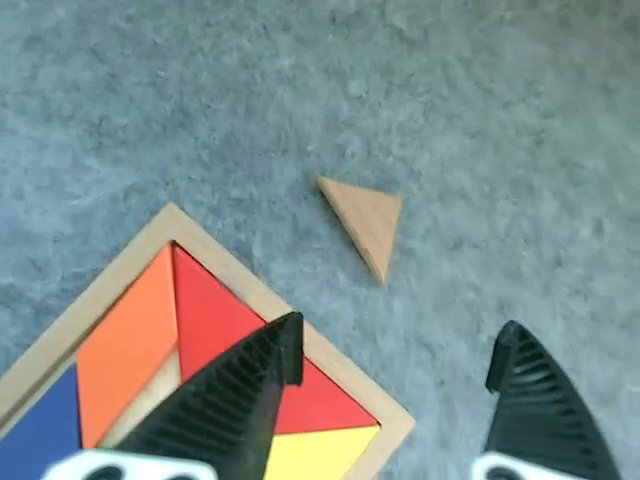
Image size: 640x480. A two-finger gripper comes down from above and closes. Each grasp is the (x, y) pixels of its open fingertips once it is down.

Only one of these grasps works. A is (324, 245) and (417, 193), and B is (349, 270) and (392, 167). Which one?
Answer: A

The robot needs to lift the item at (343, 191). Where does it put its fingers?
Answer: [[322, 247], [418, 189]]

